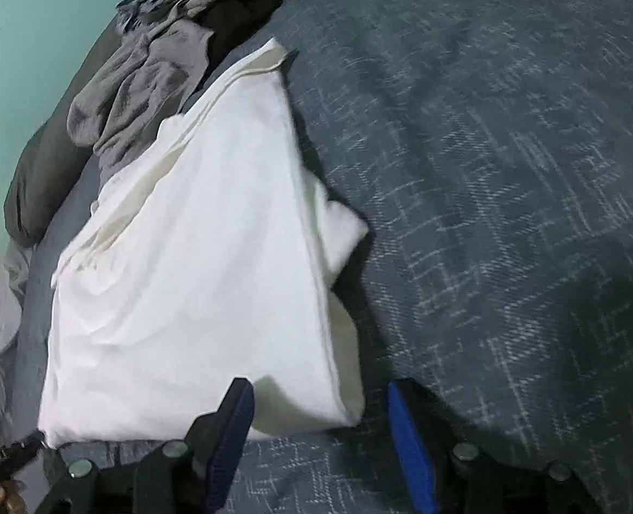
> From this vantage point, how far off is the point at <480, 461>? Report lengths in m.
about 0.062 meters
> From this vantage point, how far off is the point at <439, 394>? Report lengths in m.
about 0.097 meters
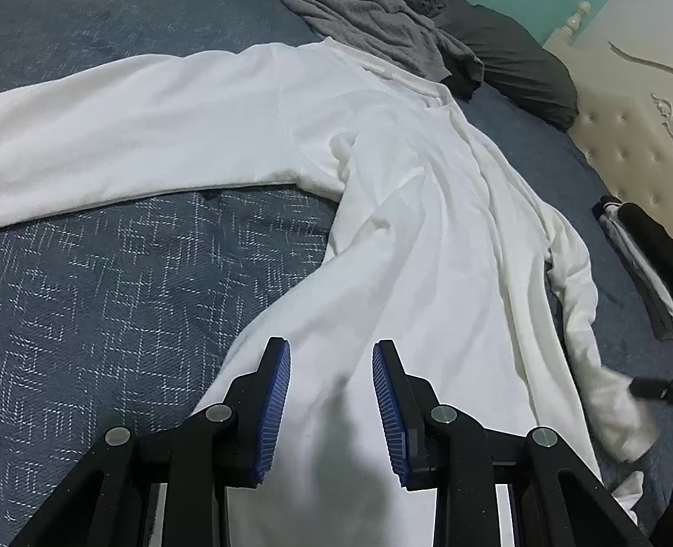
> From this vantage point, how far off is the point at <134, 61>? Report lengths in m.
about 0.174 meters
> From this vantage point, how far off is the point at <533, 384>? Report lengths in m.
about 0.229 meters
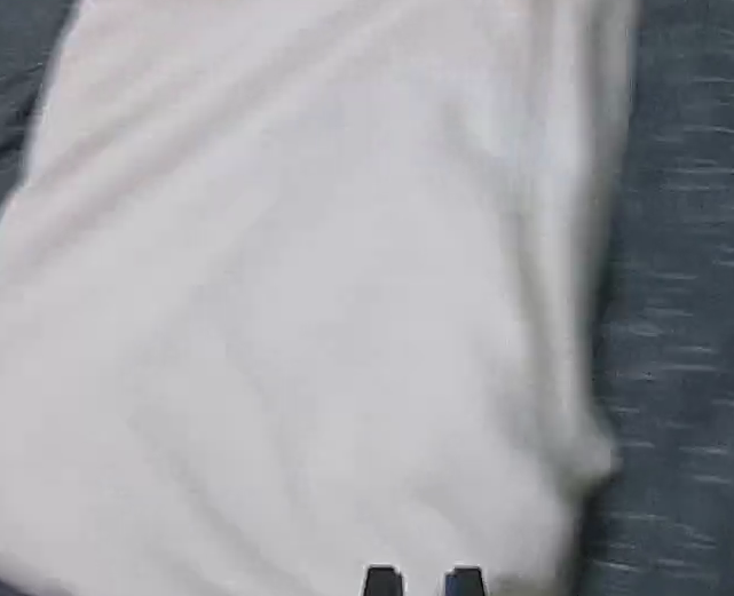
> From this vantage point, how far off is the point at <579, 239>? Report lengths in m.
about 0.155 meters
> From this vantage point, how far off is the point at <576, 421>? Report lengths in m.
about 0.142 meters
